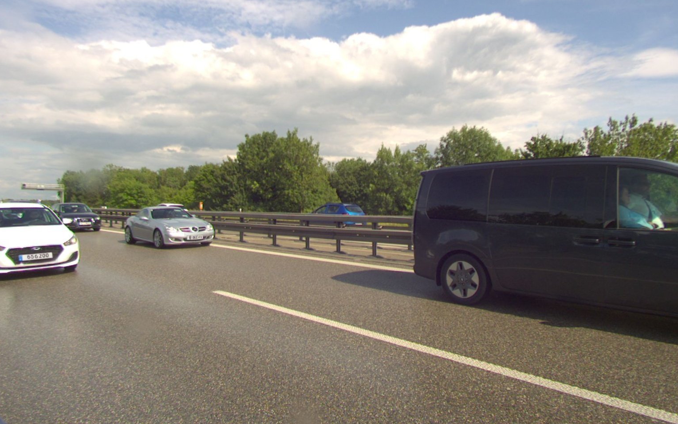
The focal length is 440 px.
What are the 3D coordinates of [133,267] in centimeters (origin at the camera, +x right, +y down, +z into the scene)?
(-462, 120, 993)

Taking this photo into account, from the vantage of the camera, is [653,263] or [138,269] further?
[138,269]

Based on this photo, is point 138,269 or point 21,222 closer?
point 138,269

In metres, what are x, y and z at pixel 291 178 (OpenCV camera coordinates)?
(-6.40, -4.42, 59.18)

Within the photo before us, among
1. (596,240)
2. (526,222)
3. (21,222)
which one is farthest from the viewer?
(21,222)

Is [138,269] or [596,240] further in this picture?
[138,269]

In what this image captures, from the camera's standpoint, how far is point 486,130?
1723 inches

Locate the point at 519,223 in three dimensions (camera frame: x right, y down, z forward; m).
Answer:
(2.24, 0.13, 5.53)

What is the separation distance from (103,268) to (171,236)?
364 cm

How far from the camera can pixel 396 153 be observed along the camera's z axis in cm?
4341

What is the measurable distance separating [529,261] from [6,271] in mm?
9495

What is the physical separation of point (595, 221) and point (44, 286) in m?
8.84

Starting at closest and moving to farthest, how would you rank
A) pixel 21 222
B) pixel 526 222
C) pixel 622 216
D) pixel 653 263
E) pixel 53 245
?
pixel 653 263 → pixel 526 222 → pixel 622 216 → pixel 53 245 → pixel 21 222

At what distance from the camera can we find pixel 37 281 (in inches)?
327

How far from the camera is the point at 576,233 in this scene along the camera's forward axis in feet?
17.0

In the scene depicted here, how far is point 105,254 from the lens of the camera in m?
12.4

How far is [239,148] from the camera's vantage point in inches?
2486

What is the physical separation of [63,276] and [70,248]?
2.74 feet

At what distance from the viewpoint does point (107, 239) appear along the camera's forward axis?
57.9ft

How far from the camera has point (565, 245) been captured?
523cm

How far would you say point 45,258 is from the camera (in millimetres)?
9070

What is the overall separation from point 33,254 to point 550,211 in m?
9.41

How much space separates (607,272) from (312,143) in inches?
2021
